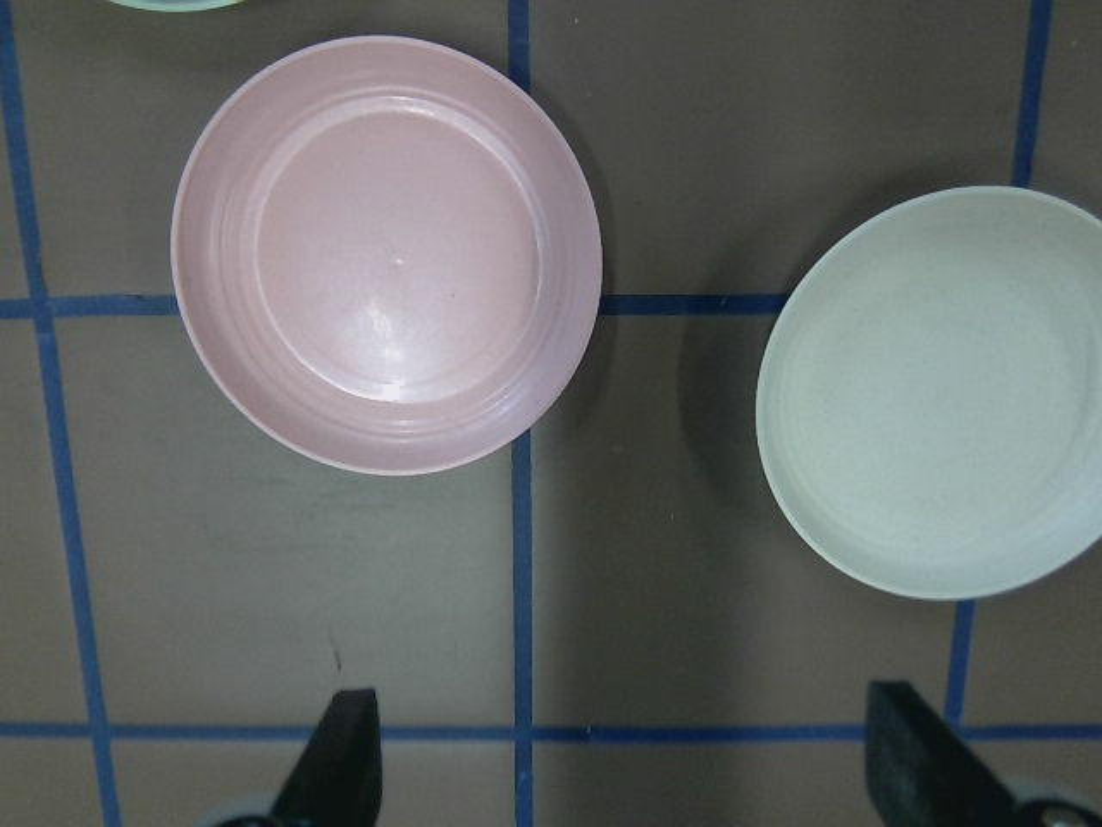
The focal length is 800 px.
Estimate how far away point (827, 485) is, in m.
0.412
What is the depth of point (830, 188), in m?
0.388
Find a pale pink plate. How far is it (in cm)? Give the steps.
Pixel: (388, 236)
Edge pixels: (386, 38), (386, 472)
Apparent span = 472 − 38 = 434 px
Real span ≈ 20.3 cm
Depth = focal length × real span ÷ apparent span = 800 × 20.3 ÷ 434 = 37.4 cm
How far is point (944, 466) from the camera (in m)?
0.413
